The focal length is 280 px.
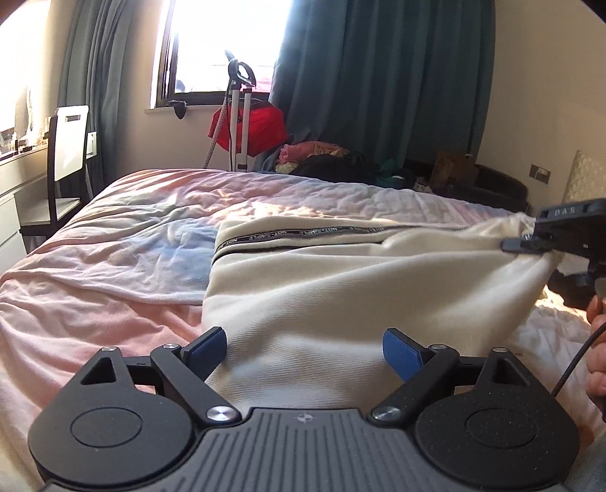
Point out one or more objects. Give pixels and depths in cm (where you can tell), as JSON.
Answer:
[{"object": "cream garment", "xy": [322, 288]}, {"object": "bright window", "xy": [229, 45]}, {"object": "red bag", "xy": [265, 125], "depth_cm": 127.6}, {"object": "chair", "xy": [70, 151]}, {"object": "printed dark tape strip", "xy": [303, 233]}, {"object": "bed", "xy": [114, 242], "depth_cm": 35.0}]

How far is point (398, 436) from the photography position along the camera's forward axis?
51mm

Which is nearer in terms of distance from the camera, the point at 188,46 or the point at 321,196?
the point at 321,196

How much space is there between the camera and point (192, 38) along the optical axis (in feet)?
4.32

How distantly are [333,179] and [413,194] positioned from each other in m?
0.50

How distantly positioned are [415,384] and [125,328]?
0.26 meters

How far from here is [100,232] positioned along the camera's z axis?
14.72 inches

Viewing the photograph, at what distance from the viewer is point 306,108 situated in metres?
1.47

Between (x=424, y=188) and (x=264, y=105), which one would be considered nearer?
(x=264, y=105)

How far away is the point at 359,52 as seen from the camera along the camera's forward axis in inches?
52.39

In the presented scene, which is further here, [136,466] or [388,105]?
[388,105]

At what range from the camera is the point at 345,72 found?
55.01 inches

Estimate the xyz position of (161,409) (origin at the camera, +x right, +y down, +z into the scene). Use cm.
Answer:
(-3.6, 3.7, 5.7)

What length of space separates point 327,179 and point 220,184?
2.172 feet

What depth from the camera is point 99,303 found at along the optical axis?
241 millimetres

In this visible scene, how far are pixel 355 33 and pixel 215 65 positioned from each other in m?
0.91

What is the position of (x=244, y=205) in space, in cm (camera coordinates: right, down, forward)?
(-12.5, -11.8, 56.8)

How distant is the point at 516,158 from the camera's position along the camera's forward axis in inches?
53.98
